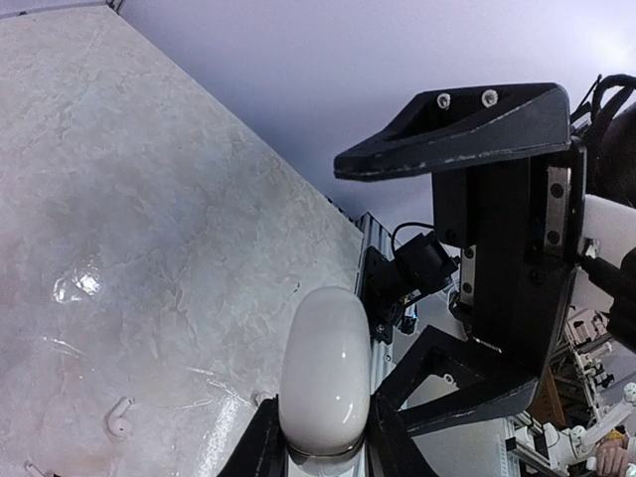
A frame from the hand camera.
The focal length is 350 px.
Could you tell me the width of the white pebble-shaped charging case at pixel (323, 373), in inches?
0.8 in
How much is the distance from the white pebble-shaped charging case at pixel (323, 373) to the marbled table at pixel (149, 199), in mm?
347 mm
